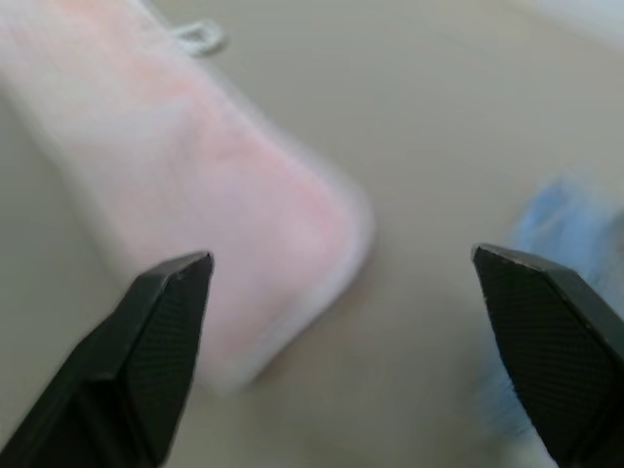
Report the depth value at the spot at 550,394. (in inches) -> 2.8 in
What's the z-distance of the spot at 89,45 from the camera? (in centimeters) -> 24.6 cm
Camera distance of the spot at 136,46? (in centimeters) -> 25.0 cm
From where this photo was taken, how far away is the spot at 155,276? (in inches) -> 2.9 in
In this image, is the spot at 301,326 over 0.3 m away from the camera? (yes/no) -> no
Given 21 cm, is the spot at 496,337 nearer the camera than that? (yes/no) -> yes
